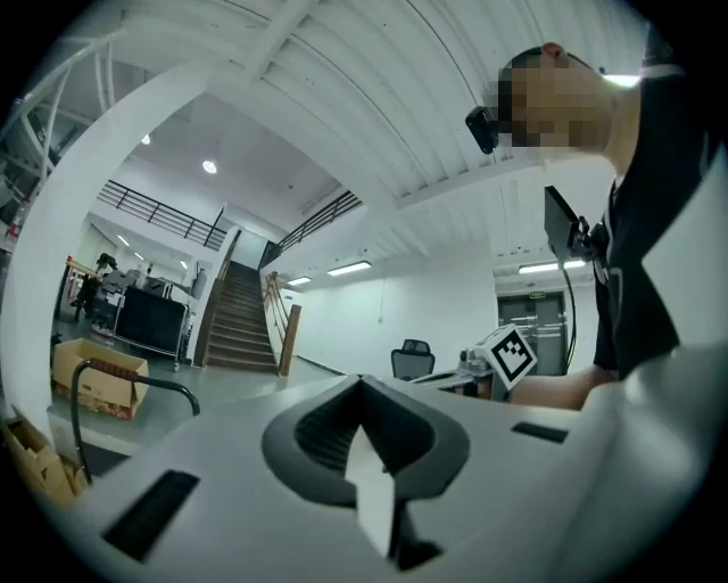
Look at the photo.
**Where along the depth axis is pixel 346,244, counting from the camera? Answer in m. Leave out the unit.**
2.97

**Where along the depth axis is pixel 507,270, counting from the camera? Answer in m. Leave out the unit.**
3.04

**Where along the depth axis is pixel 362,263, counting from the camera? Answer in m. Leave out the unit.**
3.18

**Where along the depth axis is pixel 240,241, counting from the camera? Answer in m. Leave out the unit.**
6.62

